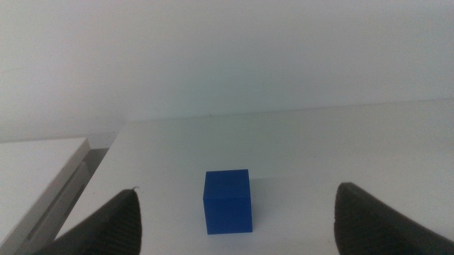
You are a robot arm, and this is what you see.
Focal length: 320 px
how far r the fingers from the blue cube
Reply in plain English.
=> roughly 9 inches
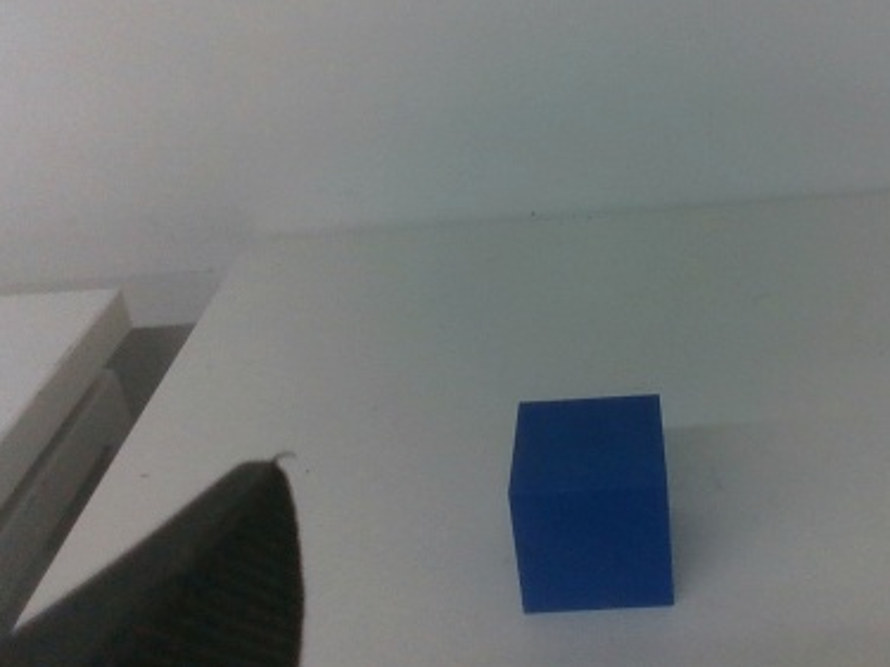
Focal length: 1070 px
how far r the fingers from the blue cube
Reply in plain English.
=> roughly 9 inches
